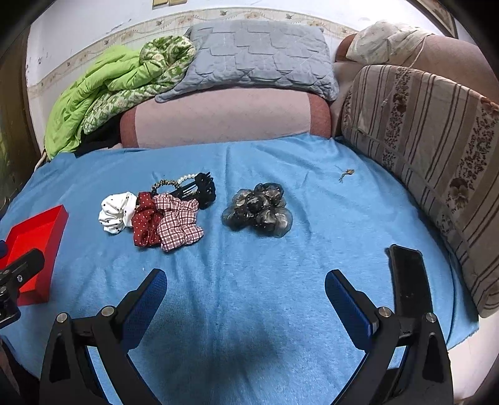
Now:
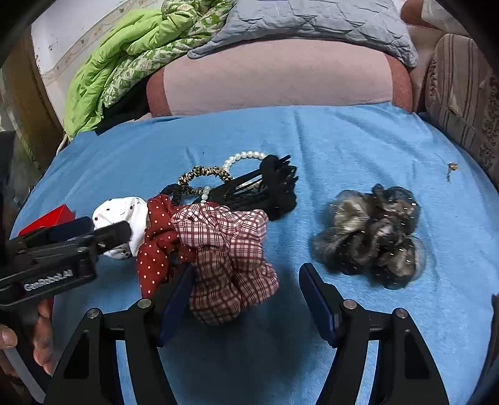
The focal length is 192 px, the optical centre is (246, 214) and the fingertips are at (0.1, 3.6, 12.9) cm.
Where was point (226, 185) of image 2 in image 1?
[178, 190]
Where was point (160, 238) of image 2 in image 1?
[144, 212]
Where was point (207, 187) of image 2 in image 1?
[167, 191]
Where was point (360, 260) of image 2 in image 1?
[245, 220]
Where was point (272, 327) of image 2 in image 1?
[201, 255]
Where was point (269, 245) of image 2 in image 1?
[200, 219]
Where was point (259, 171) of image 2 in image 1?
[195, 182]
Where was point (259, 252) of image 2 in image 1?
[193, 217]
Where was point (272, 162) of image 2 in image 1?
[201, 176]
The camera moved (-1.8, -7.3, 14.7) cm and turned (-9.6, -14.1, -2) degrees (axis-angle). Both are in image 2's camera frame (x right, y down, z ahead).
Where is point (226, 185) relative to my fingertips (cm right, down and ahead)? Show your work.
Same point in image 1: (178, 190)
Lens distortion: too large to triangulate
Estimated depth ≈ 18.3 cm
Right of the camera = (x − centre x) × depth / focal length = (226 − 246) × 18.3 / 192 = -1.9 cm
Down from the camera = (y − centre y) × depth / focal length = (185 − 214) × 18.3 / 192 = -2.8 cm
Offset = (right, down, depth) − fingertips = (-1.9, -2.8, 18.3) − (0.1, 3.6, 12.9) = (-2.0, -6.4, 5.4) cm
Would the fingertips close on that exact spot? no
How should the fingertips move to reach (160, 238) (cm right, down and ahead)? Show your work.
Same point in image 1: (144, 212)
Lens distortion: significant, but it mostly cancels in the depth
With the camera's turn undone = (144, 212) rotated by (9.6, 14.1, 2) degrees = (198, 178)
Disparity in y = 178 − 238 = -60 px
Pixels from centre = 178 − 214 = -36 px
Depth = (focal length × move down − pixels from centre × move ahead) / disparity = (192 × (-7.3) − (-36) × 14.7) / (-60) = (-1401.6 − (-529.2)) / (-60) = -872.4 / (-60) = 14.5 cm
Right of the camera ≈ -7.0 cm
Down from the camera ≈ 2.0 cm
Offset = (right, down, depth) − fingertips = (-7.0, 2.0, 14.5) − (0.1, 3.6, 12.9) = (-7.1, -1.6, 1.6) cm
Would the fingertips close on that exact spot? no
